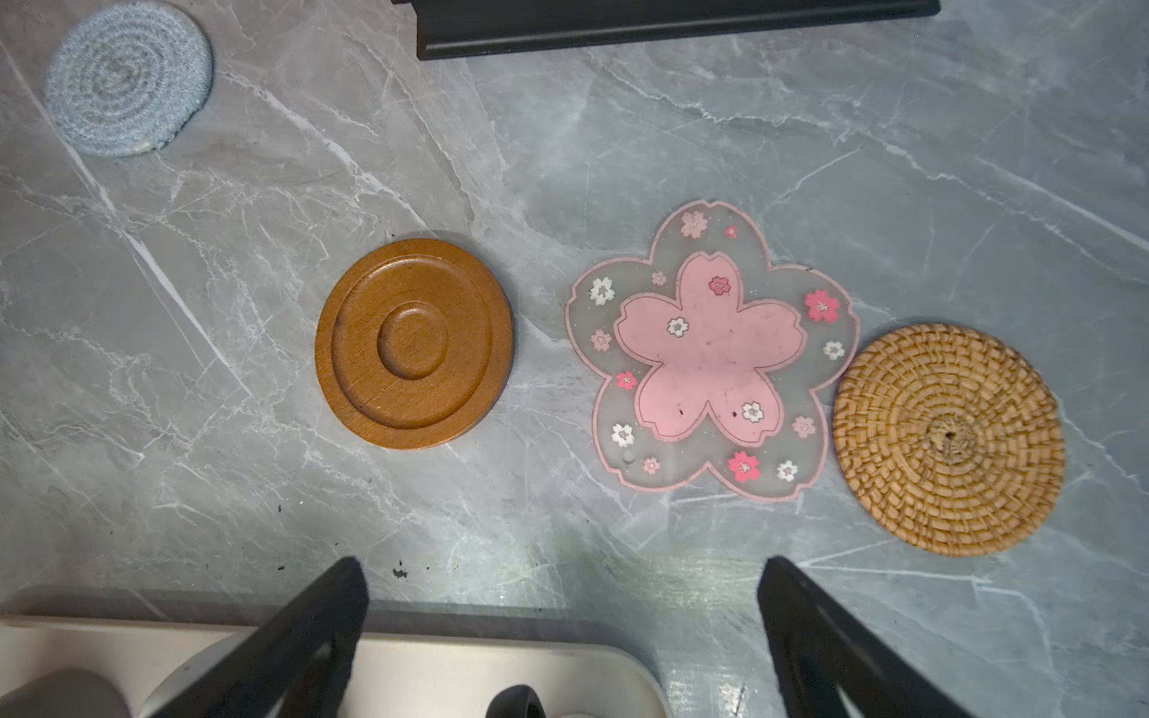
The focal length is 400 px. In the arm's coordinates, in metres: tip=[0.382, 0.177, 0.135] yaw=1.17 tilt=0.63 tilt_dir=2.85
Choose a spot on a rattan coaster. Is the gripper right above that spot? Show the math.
Rattan coaster: at (947, 427)
Where the gripper would land: (575, 488)
Gap right in the image ≈ 0.189 m
Gap up in the image ≈ 0.029 m
Image right, in the arm's axes = (cos(yaw), sin(yaw)) = (cos(1.17), sin(1.17)) = (0.390, 0.921)
Image up, in the arm's axes = (-sin(yaw), cos(yaw)) = (-0.921, 0.390)
Move = gap right · image right + gap up · image up = 0.189 · (0.390, 0.921) + 0.029 · (-0.921, 0.390) = (0.047, 0.185) m
Target = tip + move = (0.382, 0.177) + (0.047, 0.185) = (0.429, 0.362) m
Length of the move = √(0.047² + 0.185²) = 0.191 m
Lined up (within 0.02 m)? 0.191 ≥ 0.02, so no
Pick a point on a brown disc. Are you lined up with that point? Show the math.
Brown disc: at (416, 332)
Where the gripper would land: (575, 488)
Gap right in the image ≈ -0.088 m
Gap up in the image ≈ 0.079 m
Image right, in the arm's axes = (cos(yaw), sin(yaw)) = (cos(1.17), sin(1.17)) = (0.390, 0.921)
Image up, in the arm's axes = (-sin(yaw), cos(yaw)) = (-0.921, 0.390)
Move = gap right · image right + gap up · image up = -0.088 · (0.390, 0.921) + 0.079 · (-0.921, 0.390) = (-0.107, -0.050) m
Target = tip + move = (0.382, 0.177) + (-0.107, -0.050) = (0.275, 0.127) m
Length of the move = √((-0.107)² + (-0.050)²) = 0.118 m
Lined up (within 0.02 m)? 0.118 ≥ 0.02, so no
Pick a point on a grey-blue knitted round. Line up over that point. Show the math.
Grey-blue knitted round: at (129, 73)
Where the gripper would land: (575, 488)
Gap right in the image ≈ -0.285 m
Gap up in the image ≈ 0.243 m
Image right, in the arm's axes = (cos(yaw), sin(yaw)) = (cos(1.17), sin(1.17)) = (0.390, 0.921)
Image up, in the arm's axes = (-sin(yaw), cos(yaw)) = (-0.921, 0.390)
Move = gap right · image right + gap up · image up = -0.285 · (0.390, 0.921) + 0.243 · (-0.921, 0.390) = (-0.335, -0.168) m
Target = tip + move = (0.382, 0.177) + (-0.335, -0.168) = (0.047, 0.009) m
Length of the move = √((-0.335)² + (-0.168)²) = 0.375 m
Lined up before the move (within 0.02 m)? 0.375 ≥ 0.02, so no
